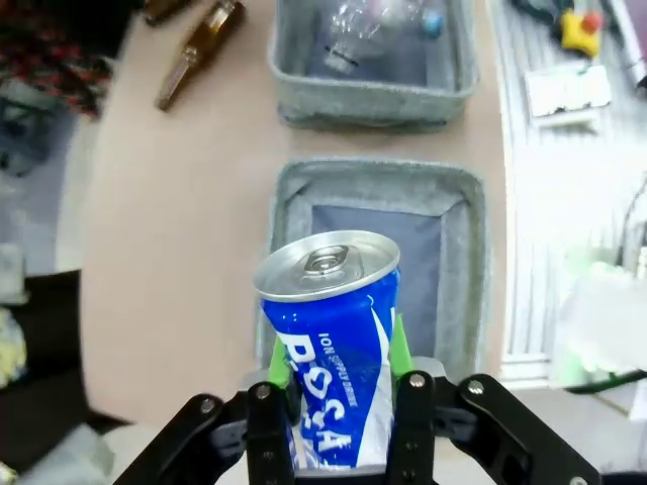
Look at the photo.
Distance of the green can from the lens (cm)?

Not in view

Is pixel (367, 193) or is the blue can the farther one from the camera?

pixel (367, 193)

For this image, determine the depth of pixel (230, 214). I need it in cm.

45.6

